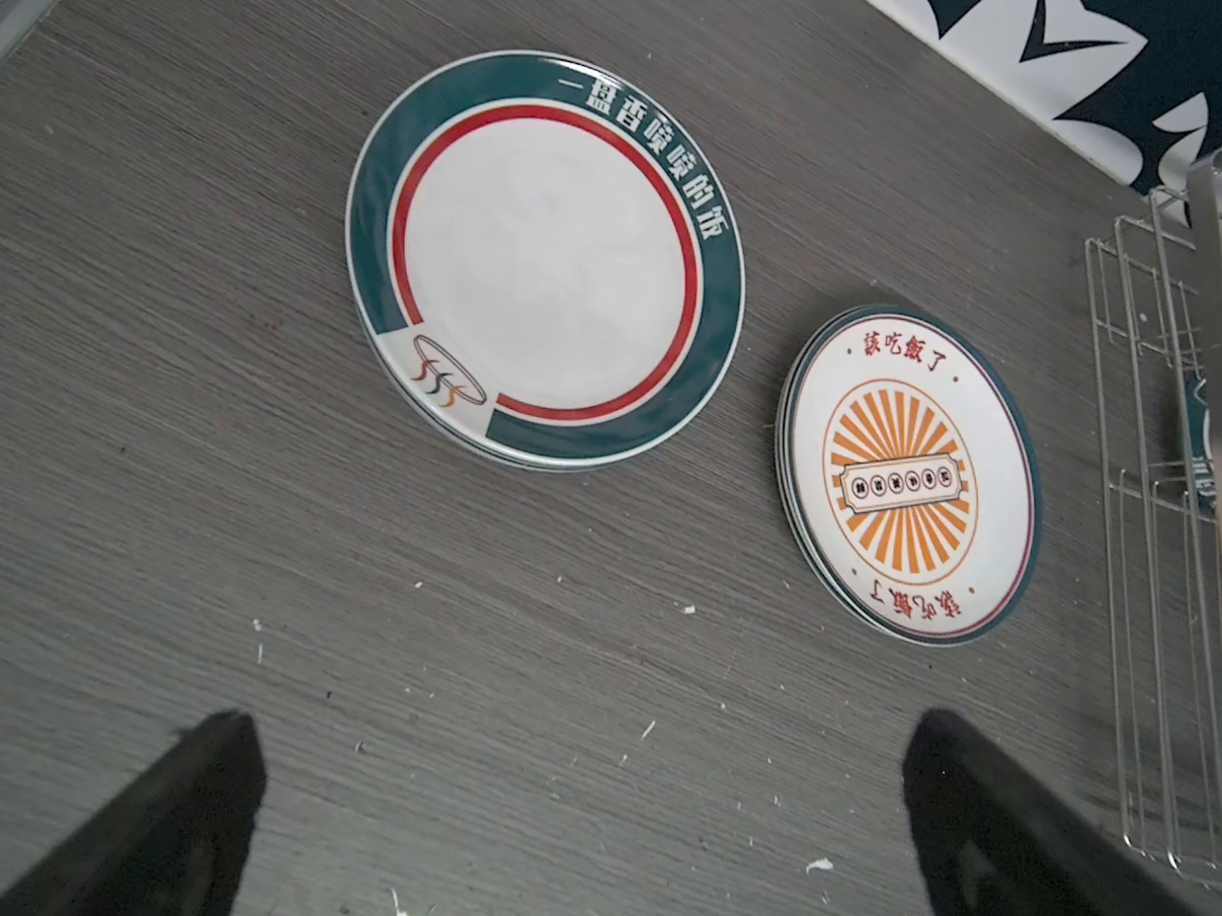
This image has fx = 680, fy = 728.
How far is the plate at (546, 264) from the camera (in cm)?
31.8
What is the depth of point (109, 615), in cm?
27.8
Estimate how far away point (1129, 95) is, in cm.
54.6
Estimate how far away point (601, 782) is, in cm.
32.2
